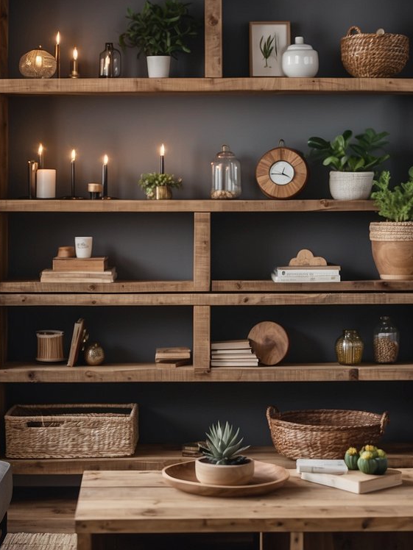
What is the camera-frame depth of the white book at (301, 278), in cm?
366.4
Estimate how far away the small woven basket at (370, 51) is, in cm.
365.4
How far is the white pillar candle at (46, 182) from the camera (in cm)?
373.4
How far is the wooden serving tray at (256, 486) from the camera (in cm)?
257.0
